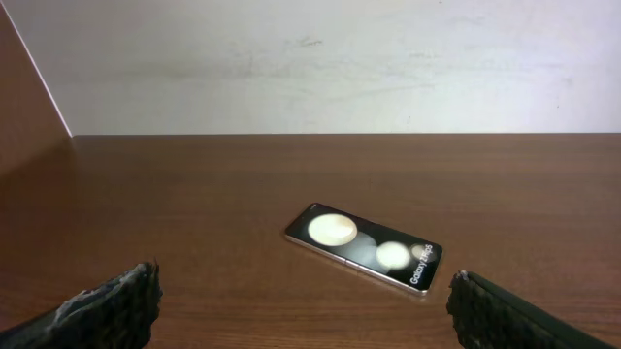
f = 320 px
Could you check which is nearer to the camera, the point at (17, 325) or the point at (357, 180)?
the point at (17, 325)
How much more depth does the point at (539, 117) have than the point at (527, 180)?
4.8 inches
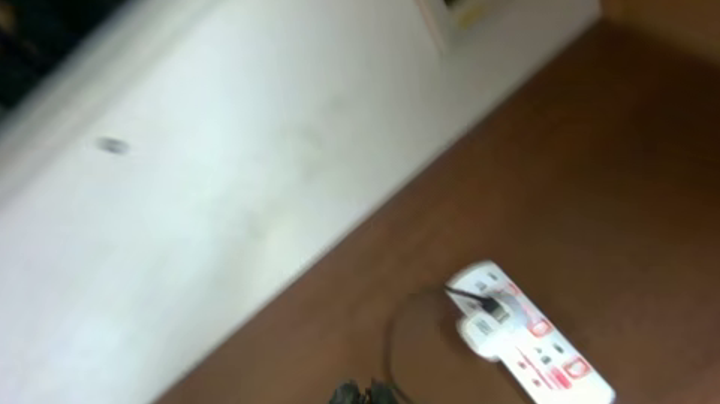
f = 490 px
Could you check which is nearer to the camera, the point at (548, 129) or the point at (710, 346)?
the point at (710, 346)
